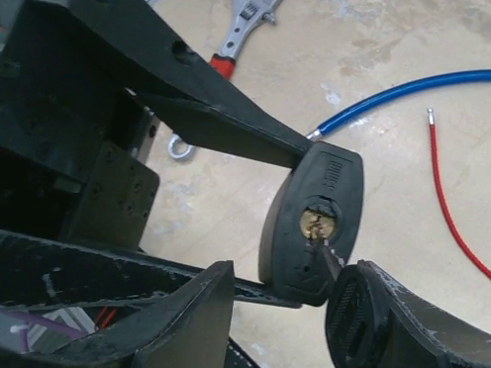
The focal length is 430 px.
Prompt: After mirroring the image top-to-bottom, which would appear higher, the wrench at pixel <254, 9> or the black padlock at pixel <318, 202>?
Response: The black padlock.

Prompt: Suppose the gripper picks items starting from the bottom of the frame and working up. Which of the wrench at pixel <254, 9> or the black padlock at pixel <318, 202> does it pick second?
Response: The wrench.

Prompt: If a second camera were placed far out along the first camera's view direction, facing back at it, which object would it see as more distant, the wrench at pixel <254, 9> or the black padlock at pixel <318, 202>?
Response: The black padlock.

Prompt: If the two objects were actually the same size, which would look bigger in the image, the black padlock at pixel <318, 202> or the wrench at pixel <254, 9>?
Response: The black padlock.

